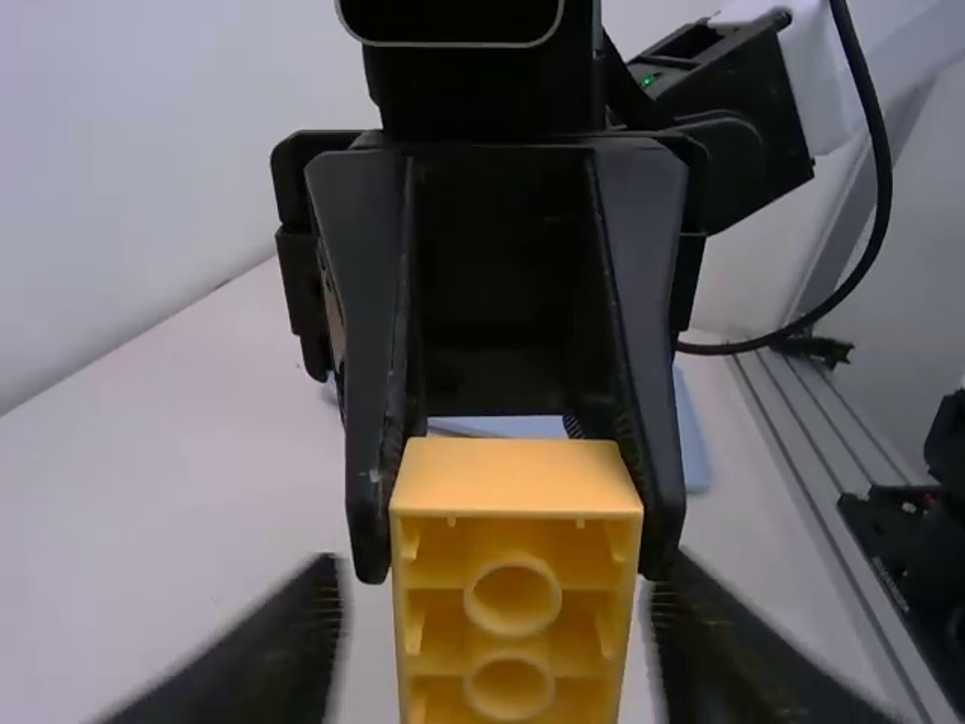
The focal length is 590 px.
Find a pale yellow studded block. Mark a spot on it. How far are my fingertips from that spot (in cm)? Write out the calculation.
Where the fingertips would meet: pixel (498, 581), depth ~ 9.5 cm
Pale yellow studded block: pixel (517, 531), depth ~ 7.7 cm
Ahead = object depth - fingertip depth = 7.7 - 9.5 = -1.8 cm
Right of the fingertips ~ 0.2 cm
Down from the fingertips ~ -1.3 cm
Straight-line distance = sqrt(ahead**2 + right**2 + down**2) = sqrt((-1.8)**2 + 0.2**2 + (-1.3)**2) = 2.2 cm
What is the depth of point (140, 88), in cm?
53.5
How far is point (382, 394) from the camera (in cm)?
8.4
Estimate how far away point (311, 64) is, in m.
0.809
